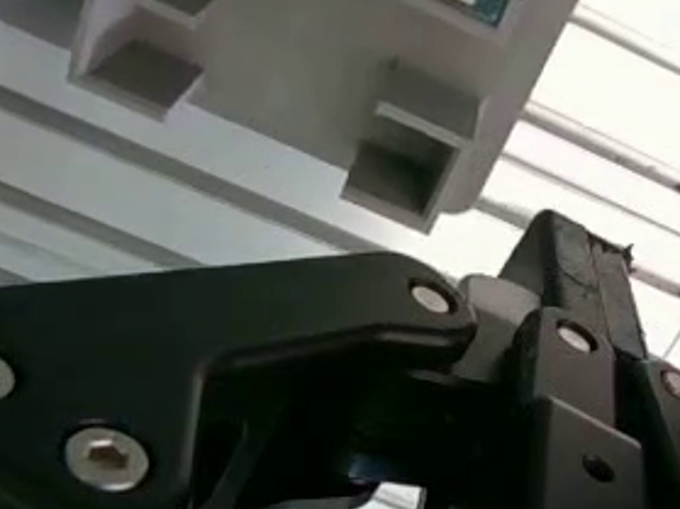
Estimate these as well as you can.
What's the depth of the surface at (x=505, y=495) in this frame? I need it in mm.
91mm
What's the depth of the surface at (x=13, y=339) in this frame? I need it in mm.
82mm
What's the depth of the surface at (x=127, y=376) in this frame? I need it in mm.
83mm
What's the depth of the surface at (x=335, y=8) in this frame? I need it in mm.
336mm
